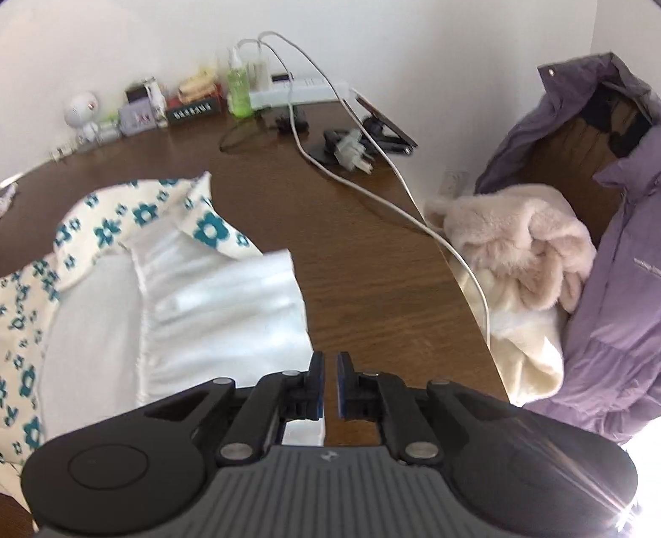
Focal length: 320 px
Identify the one closer to the camera: the surface at (93, 371) or the surface at (550, 124). Use a full sentence. -> In this photo, of the surface at (93, 371) and the surface at (550, 124), the one closer to the camera is the surface at (93, 371).
The surface at (581, 397) — depth? Use a full sentence. -> The depth of the surface at (581, 397) is 0.406 m.
Any idea how far the surface at (298, 433) is from the surface at (405, 46)? Use a full sentence. -> distance from the surface at (298, 433) to the surface at (405, 46) is roughly 0.726 m
